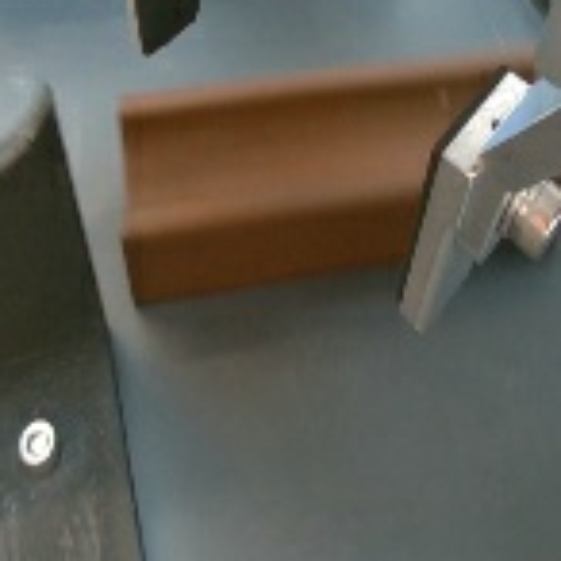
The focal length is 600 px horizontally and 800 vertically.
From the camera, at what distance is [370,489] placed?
0.173m

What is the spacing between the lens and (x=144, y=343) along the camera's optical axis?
19.0 centimetres

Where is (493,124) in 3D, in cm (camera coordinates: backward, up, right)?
(-11.1, 2.2, 3.9)

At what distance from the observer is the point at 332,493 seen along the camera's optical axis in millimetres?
172

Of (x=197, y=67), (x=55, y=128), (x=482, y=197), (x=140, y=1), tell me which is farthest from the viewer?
(x=197, y=67)

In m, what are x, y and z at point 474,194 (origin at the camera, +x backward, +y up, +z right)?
(-0.111, 0.012, 0.036)

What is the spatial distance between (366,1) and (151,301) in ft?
0.500

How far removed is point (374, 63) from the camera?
0.840 feet

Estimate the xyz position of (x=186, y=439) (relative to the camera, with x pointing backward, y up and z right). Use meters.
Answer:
(-0.177, -0.035, -0.028)

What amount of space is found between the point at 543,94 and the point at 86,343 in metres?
0.136

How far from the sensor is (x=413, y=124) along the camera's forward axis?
0.213 meters

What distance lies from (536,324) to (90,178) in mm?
161

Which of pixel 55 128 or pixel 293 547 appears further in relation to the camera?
pixel 293 547

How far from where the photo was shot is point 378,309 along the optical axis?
0.200 metres

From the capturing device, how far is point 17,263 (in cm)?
15.3

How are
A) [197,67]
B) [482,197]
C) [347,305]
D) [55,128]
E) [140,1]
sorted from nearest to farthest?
[482,197] → [55,128] → [140,1] → [347,305] → [197,67]

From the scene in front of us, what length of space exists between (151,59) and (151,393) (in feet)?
0.391

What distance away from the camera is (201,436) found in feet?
0.583

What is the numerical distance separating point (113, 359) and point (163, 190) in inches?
1.74

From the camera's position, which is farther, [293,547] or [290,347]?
[290,347]

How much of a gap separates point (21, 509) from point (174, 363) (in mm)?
54

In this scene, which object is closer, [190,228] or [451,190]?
[451,190]

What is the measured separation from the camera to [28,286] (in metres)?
0.160
